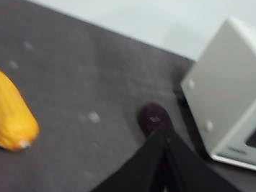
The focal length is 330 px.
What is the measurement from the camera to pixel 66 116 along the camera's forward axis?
19.10 inches

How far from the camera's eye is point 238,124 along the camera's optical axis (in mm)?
480

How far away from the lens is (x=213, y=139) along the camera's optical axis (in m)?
0.517

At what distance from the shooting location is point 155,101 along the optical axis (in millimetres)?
628

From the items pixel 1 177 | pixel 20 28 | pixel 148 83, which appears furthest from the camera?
pixel 148 83

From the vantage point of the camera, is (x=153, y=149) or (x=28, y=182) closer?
(x=153, y=149)

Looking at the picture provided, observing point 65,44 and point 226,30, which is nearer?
point 226,30

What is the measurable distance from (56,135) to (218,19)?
566 millimetres

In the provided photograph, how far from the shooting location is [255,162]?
1.777 feet

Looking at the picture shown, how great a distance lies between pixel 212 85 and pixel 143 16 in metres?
0.310

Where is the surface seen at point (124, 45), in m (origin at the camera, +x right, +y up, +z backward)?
(-0.009, 0.118, -0.761)

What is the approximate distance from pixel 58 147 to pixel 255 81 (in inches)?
11.35

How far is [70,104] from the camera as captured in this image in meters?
0.511

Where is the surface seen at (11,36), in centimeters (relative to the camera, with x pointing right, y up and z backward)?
(-19.8, 10.2, -58.1)

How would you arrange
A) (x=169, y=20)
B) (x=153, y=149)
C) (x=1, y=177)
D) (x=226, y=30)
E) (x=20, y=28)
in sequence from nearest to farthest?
1. (x=153, y=149)
2. (x=1, y=177)
3. (x=226, y=30)
4. (x=20, y=28)
5. (x=169, y=20)

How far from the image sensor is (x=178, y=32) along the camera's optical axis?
836 millimetres

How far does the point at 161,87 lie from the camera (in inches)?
26.78

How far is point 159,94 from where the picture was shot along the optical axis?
65.5 cm

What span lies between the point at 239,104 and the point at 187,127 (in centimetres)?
14.0

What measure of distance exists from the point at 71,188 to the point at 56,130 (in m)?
0.090

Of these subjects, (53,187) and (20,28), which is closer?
(53,187)

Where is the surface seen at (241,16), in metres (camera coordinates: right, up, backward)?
(0.300, 0.212, -0.833)

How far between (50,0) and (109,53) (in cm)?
18.1
